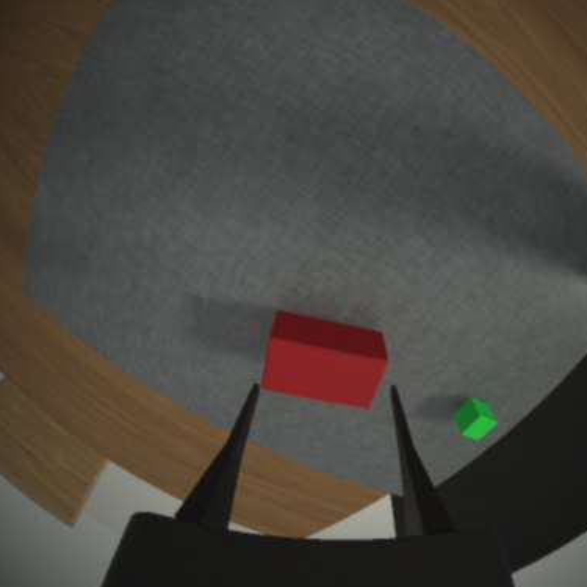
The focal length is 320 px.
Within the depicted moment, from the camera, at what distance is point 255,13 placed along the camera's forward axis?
16.8 cm

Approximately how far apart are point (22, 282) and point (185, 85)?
0.297m

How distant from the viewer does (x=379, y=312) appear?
0.255 meters

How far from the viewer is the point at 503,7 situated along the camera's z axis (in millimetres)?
136

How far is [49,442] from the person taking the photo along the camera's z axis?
904 millimetres

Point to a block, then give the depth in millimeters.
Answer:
[324, 360], 229 millimeters

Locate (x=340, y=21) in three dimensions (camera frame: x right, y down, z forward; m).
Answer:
(0.025, -0.188, 0.165)

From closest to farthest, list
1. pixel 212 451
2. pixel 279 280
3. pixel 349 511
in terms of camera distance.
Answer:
pixel 279 280 → pixel 212 451 → pixel 349 511

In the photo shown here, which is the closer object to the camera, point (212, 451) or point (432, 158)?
point (432, 158)

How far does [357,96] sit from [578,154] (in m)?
0.193

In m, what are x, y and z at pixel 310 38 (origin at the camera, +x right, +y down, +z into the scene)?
(0.006, -0.175, 0.174)

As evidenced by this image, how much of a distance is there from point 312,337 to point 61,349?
321 millimetres

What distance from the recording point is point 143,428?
0.365m

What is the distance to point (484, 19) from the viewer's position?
14.6 cm

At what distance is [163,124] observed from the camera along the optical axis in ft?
0.691

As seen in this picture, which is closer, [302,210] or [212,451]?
[302,210]

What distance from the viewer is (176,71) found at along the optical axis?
0.192m

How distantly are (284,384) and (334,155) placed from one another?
0.172 meters
